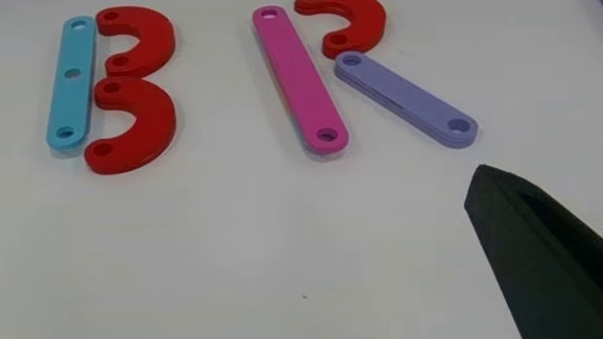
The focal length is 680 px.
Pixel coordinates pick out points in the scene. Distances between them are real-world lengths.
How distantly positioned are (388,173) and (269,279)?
80 millimetres

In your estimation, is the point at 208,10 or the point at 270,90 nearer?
the point at 270,90

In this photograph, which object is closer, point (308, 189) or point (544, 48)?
point (308, 189)

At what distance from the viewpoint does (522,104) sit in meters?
0.352

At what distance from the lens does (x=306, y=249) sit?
28.5 cm

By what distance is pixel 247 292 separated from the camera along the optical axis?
0.269 metres

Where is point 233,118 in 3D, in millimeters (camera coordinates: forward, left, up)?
(345, 36, 26)

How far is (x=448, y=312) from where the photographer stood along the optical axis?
265mm

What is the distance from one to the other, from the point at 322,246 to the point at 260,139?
7.3 centimetres

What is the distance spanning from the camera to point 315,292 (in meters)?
0.271

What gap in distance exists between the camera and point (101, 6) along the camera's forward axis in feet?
1.401

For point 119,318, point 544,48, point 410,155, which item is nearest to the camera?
point 119,318

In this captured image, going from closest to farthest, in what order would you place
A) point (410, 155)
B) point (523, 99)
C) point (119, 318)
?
point (119, 318)
point (410, 155)
point (523, 99)

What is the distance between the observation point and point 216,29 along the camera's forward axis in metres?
0.403

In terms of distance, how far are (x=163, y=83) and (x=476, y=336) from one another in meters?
0.207

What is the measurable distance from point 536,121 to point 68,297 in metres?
0.229

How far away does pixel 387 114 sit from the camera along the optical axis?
0.348 meters

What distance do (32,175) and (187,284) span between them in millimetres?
106

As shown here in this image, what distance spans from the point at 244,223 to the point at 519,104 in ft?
0.487

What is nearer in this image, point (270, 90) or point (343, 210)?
point (343, 210)

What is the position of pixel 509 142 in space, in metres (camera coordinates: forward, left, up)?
(0.333, -0.092, 0.012)

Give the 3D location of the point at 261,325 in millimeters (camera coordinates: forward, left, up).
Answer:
(258, 16, -60)

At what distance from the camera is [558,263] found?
10.5 centimetres
